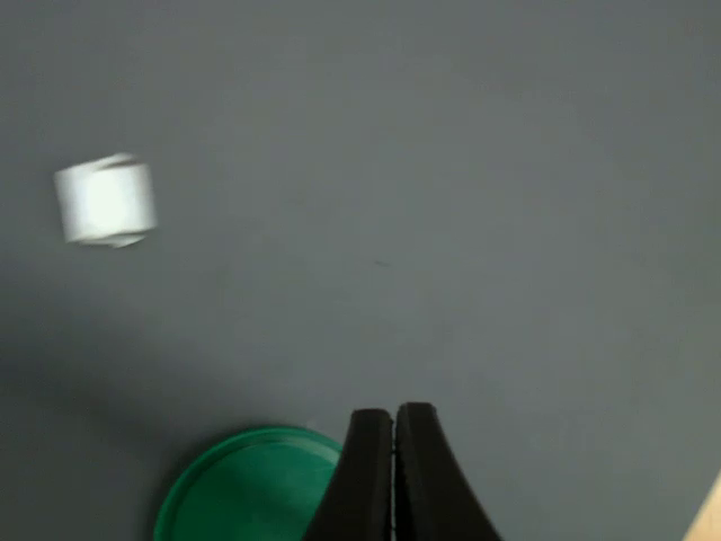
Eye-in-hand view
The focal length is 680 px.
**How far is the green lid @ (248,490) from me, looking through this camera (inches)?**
10.1

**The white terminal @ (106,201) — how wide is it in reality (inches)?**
1.3

